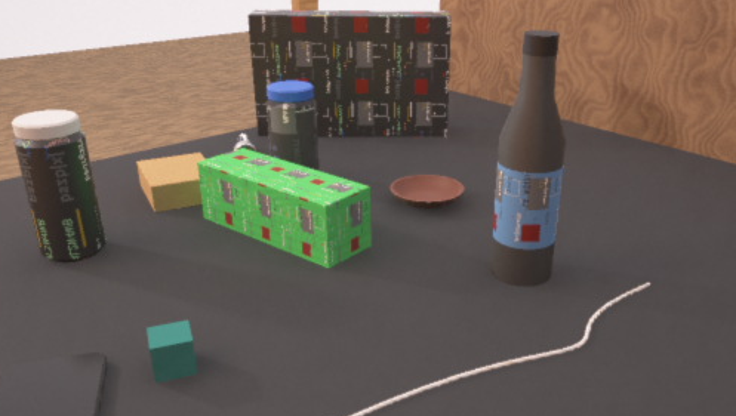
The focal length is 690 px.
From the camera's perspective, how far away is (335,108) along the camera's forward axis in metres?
1.077

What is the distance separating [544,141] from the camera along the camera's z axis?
23.41 inches

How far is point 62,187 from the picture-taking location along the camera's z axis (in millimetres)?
680

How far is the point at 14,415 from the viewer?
0.487 meters

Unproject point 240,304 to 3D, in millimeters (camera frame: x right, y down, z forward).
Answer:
(-114, 87, 632)

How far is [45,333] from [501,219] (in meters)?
0.407

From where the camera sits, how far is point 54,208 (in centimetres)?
68.5

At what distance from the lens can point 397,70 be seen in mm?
1050

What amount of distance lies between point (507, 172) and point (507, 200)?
0.027 meters

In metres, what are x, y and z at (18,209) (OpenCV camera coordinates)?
(-0.408, 0.002, 0.843)

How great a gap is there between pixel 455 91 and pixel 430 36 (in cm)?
34.6

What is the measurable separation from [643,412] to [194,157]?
63.4cm

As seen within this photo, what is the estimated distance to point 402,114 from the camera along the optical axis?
3.532 ft

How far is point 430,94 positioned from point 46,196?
0.577m

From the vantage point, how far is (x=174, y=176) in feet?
2.764

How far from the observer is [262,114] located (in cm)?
108.5

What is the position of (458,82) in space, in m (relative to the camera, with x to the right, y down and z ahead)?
(0.178, -0.246, 1.352)
